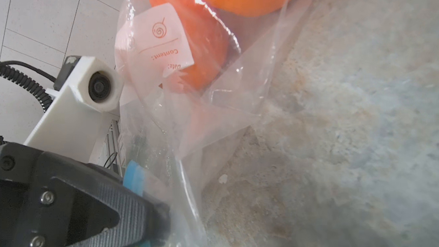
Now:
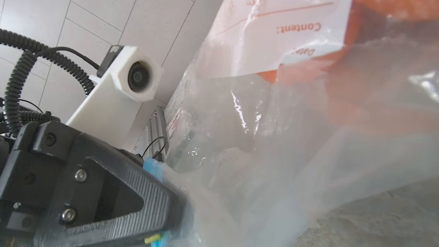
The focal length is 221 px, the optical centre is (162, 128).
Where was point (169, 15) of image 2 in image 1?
[111, 32]
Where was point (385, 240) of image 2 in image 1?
[269, 189]
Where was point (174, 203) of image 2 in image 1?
moved
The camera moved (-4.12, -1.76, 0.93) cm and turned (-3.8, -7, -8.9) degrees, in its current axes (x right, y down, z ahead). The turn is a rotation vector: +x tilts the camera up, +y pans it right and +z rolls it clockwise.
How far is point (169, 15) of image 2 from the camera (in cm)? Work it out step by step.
Match in image 1: (111, 32)
Lens distortion: small, but non-square pixels can throw off triangulation
Estimated depth ≈ 54.4 cm
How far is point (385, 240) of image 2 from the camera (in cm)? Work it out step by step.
Match in image 1: (269, 189)
Lens distortion: small, but non-square pixels can throw off triangulation
Estimated depth ≈ 11.0 cm
